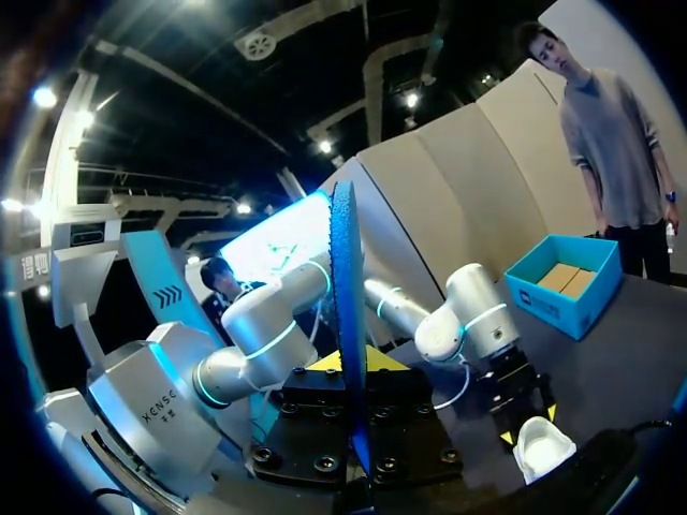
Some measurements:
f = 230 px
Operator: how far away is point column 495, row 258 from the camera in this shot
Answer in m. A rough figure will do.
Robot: around 2.01 m
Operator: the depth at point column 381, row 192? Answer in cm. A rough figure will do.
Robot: around 179 cm
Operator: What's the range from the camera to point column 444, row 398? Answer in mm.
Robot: around 539 mm
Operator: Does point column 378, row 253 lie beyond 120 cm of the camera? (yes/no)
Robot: yes
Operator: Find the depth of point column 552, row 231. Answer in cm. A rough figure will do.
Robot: around 180 cm
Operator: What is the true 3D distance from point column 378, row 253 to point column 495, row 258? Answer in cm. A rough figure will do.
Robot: around 122 cm
